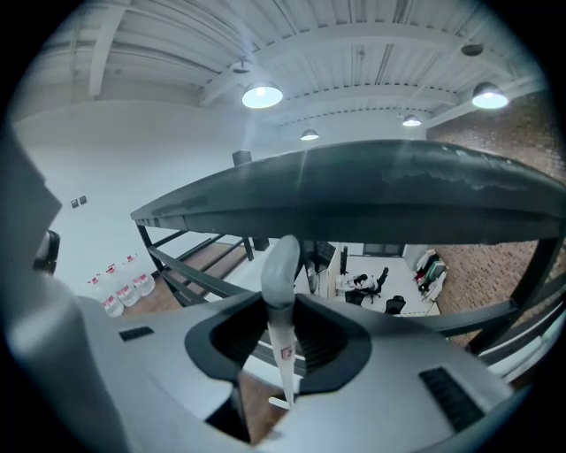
For the log: distance between the point at (240, 272) and the point at (256, 147), in meters?
around 3.88 m
What's the camera's distance to the point at (256, 147), in meters?
around 3.88 m
Give the depth of the point at (240, 272) relative to the camera. In meters, please.
around 1.43 m
From where the camera sits, does the point at (326, 278) lie nearer than the point at (233, 292)? Answer yes or no.
no
